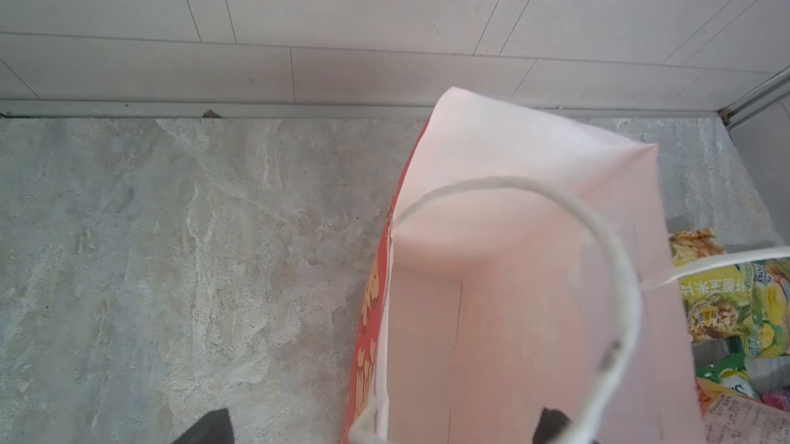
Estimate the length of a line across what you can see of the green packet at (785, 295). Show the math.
Actual size ≈ 13.6 cm
Opposite edges: (784, 258), (787, 354)
Size in the image = √((787 − 784)² + (354 − 258)²) = 96 px
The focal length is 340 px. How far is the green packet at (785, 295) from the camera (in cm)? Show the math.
Distance from the camera = focal length × actual size / size in the image = 340 × 13.6 / 96 = 48.2 cm
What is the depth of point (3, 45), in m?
0.35
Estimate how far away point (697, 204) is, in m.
0.53
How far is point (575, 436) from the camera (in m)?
0.08
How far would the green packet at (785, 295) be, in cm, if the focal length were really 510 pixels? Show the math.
Distance from the camera = focal length × actual size / size in the image = 510 × 13.6 / 96 = 72.2 cm
